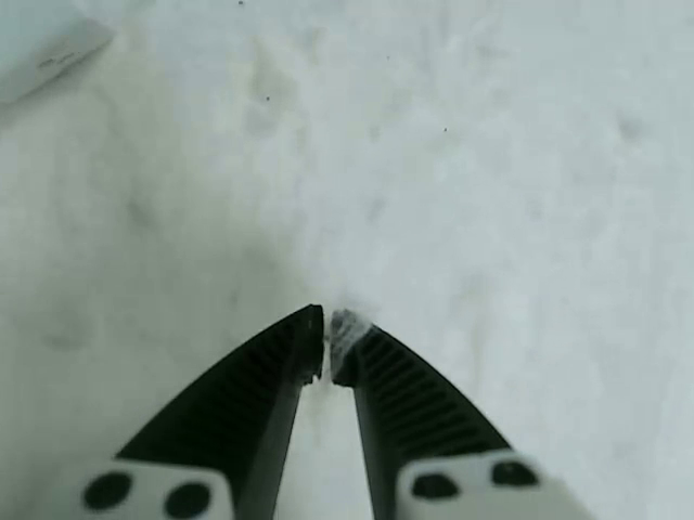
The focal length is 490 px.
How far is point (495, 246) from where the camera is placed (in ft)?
0.537

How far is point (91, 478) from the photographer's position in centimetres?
7.3

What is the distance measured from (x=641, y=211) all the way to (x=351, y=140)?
0.100m

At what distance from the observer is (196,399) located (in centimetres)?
9.7

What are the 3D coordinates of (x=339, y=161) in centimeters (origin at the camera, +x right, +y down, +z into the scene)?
(-0.6, -3.4, 16.6)

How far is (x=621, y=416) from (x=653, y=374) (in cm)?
1.7

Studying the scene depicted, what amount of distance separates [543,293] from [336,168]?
8.1 centimetres

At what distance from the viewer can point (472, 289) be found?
0.163m

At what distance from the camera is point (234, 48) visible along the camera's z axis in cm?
17.0

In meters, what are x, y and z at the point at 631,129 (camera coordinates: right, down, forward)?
(0.093, -0.044, 0.166)

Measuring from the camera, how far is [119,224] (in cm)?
16.6

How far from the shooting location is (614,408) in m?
0.159

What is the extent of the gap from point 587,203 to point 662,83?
0.163ft

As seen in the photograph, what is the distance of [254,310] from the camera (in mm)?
163

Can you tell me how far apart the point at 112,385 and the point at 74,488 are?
0.099 m

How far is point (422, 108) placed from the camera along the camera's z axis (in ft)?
0.550

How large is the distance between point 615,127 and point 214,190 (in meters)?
0.138

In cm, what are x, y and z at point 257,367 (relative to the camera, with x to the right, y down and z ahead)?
(-2.2, 2.4, 10.9)
